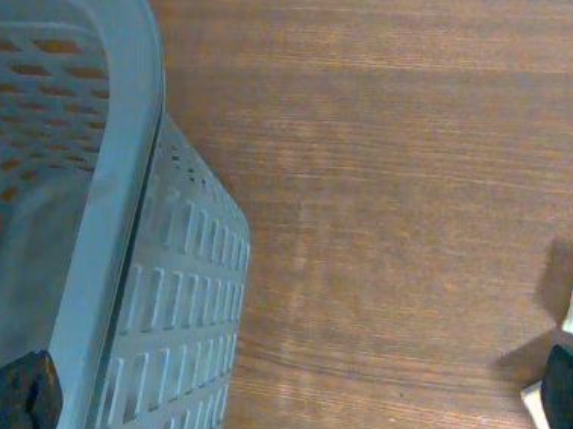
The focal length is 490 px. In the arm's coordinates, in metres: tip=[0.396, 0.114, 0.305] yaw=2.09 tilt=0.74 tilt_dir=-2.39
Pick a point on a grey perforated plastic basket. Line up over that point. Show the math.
Grey perforated plastic basket: at (2, 138)
Spot straight below the gripper: (385, 342)
Error right in the image: about -0.280 m
Error up in the image: about 0.149 m
Image right, in the arm's axes = (cos(yaw), sin(yaw)) = (cos(2.09), sin(2.09)) = (-0.496, 0.868)
Image up, in the arm's axes = (-sin(yaw), cos(yaw)) = (-0.868, -0.496)
Move = error right * image right + error up * image up = -0.280 * (-0.496, 0.868) + 0.149 * (-0.868, -0.496) = (0.010, -0.317) m
Goal = tip + move = (0.396, 0.114) + (0.010, -0.317) = (0.406, -0.203) m
Length of the move = sqrt(0.010^2 + (-0.317)^2) = 0.317 m
Lined up to begin with (within 0.02 m)? 0.317 >= 0.02, so no
